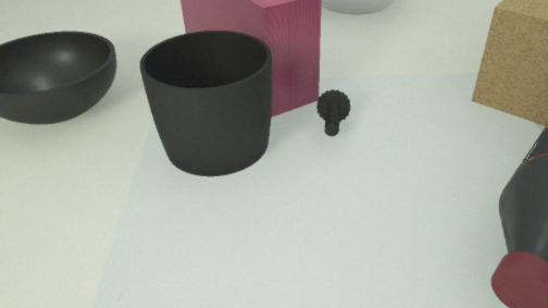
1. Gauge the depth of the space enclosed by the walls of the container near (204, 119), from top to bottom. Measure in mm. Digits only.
70
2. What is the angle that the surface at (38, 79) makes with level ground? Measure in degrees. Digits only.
42
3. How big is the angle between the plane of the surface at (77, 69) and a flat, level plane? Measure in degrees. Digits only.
47
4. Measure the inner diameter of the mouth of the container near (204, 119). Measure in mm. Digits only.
87
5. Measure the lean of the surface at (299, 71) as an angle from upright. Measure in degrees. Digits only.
0
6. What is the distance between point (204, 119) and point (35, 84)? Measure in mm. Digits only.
234
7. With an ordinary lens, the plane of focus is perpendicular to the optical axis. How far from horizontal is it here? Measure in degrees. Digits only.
51
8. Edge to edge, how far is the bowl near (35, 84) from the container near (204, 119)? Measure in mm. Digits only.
61
